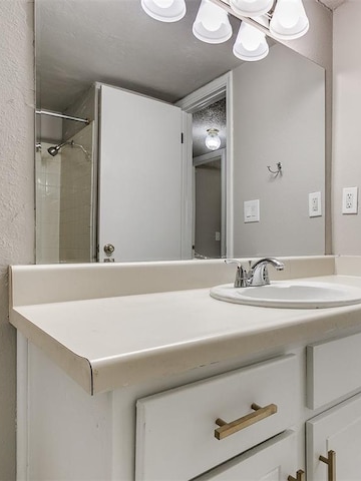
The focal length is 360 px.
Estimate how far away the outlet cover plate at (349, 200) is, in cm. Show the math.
Opposite edges: (350, 186), (349, 214)
Physical size ~ 11.6 cm
Apparent size = sqrt((350 - 349)**2 + (214 - 186)**2) = 28 px
Depth = focal length * physical size / apparent size = 360 * 11.6 / 28 = 149.1 cm
